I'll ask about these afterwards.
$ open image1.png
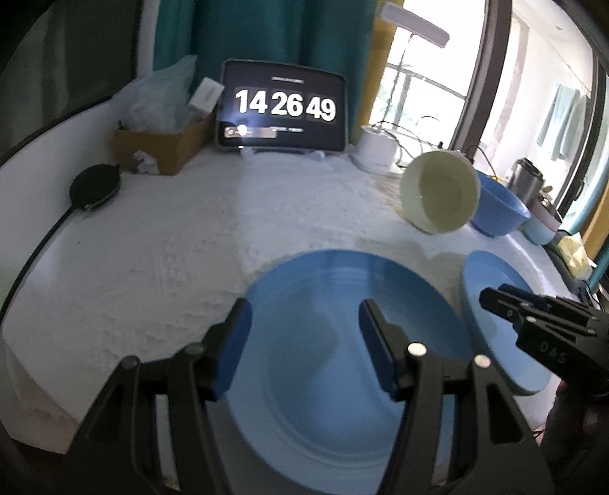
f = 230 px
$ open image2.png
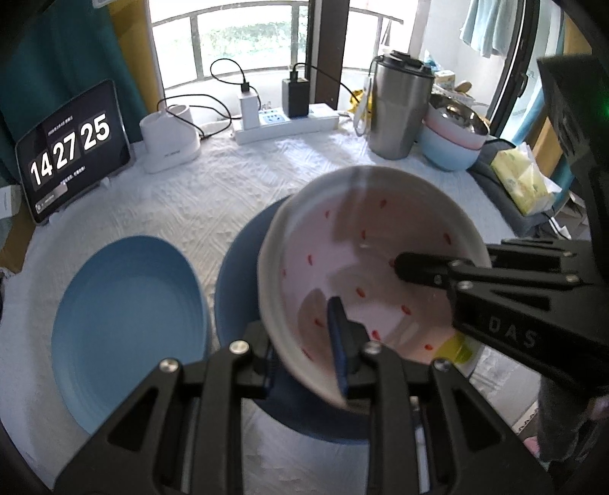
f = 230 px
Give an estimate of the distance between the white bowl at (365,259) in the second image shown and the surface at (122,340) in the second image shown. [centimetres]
22.3 cm.
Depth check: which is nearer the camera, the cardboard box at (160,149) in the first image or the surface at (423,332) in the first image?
The surface at (423,332) in the first image.
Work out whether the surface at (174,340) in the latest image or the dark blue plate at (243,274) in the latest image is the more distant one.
The surface at (174,340) in the latest image.
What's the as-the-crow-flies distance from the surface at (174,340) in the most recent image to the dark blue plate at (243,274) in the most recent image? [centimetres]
10.0 cm.
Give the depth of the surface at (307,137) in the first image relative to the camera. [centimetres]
39.4 cm.
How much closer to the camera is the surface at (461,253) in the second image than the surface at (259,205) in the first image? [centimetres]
16.4 cm.
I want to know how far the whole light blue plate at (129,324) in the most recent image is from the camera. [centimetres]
16.6 cm.
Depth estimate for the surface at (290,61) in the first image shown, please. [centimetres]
36.9 cm.
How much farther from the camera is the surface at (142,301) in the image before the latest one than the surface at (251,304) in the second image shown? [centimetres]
3.1 cm.
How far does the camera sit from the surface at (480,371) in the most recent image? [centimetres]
15.4 cm.
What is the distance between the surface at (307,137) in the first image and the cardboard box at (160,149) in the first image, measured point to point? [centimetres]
25.4 cm.
